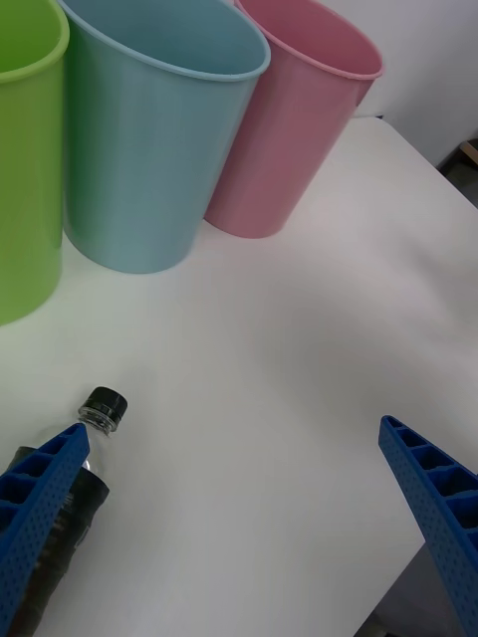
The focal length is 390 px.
- the spot at (371, 399) vs the spot at (458, 150), which is further away
= spot at (458, 150)
- depth of the spot at (362, 137)
Answer in centimeters. Just the number.
= 79.5
- The spot at (109, 454) is how far from the camera? Answer in centimeters. Just the number.
= 32.1
- Estimate the distance from the camera to the spot at (460, 133). Answer in centimeters. Just the number.
= 123.9
- Checking: how far is the spot at (251, 125) from my camera right now? Answer in centimeters. Just the number.
= 39.8
- Check whether the distance from the camera to the spot at (216, 26) is below 90 centimetres.
= yep
- I want to know how far the spot at (458, 150) is from the spot at (251, 125). Answer in centimeters. Just the number.
= 128.9
- How far off is the spot at (216, 26) from the spot at (109, 454)? Answer in centimeters. Just the number.
= 38.8
